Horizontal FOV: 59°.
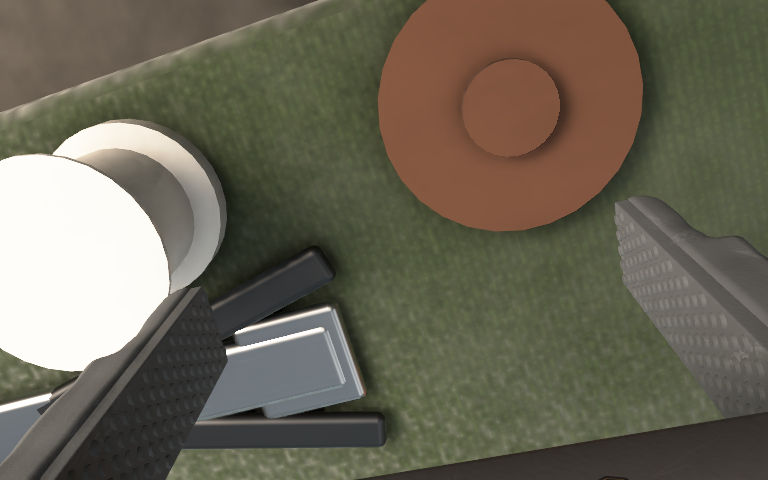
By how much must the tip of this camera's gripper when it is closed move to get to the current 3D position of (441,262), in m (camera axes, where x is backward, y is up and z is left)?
(-0.109, 0.003, -0.017)

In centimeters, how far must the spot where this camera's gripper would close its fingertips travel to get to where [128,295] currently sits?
10.1

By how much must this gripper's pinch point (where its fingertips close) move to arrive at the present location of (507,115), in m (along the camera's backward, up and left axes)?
(-0.070, 0.059, -0.039)

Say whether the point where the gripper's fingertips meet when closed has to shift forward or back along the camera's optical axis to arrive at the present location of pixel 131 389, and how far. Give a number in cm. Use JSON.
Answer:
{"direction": "back", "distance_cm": 4.6}

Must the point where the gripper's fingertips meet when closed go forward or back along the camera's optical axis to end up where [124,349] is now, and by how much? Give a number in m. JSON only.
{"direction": "back", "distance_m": 0.031}

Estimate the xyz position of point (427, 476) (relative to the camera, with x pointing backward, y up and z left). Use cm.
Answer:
(-7.3, -2.5, -0.5)

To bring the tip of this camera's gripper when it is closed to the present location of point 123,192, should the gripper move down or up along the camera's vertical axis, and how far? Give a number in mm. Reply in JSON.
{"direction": "up", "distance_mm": 27}

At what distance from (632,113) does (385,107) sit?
3.69 inches

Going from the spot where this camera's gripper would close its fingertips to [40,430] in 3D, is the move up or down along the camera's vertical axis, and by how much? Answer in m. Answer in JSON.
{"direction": "down", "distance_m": 0.023}

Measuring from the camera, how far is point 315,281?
28.9cm

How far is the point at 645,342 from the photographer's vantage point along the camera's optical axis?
11.90 inches

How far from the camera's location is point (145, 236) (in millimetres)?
219

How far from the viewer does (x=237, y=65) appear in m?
0.272

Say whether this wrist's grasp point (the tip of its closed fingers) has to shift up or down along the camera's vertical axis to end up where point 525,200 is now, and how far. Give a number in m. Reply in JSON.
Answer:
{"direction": "up", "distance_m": 0.028}

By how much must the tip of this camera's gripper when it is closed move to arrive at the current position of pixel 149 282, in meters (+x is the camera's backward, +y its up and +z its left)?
(-0.039, -0.002, 0.084)

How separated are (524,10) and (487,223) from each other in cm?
8.2

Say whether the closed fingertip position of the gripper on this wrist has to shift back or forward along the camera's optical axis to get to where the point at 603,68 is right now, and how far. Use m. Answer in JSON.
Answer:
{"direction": "forward", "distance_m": 0.069}

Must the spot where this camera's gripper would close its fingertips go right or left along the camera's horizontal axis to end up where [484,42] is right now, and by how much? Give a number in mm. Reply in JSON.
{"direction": "right", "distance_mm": 30}

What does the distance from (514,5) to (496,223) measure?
3.27 inches

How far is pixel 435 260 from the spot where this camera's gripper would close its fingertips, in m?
0.110
